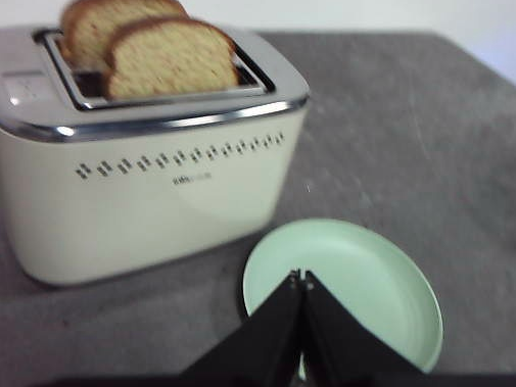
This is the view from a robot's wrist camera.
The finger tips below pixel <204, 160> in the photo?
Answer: yes
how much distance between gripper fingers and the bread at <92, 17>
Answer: 315 mm
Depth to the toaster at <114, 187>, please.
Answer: 341 mm
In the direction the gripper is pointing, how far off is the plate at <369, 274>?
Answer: 328 mm
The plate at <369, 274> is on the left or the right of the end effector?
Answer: right
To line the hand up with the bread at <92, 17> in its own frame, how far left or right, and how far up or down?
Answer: 158 mm left, then 72 mm up
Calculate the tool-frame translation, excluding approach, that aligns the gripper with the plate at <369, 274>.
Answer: 75 mm right, then 189 mm down
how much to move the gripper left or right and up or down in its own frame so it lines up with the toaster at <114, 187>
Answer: 136 mm left, then 44 mm down
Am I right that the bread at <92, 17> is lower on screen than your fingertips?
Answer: no
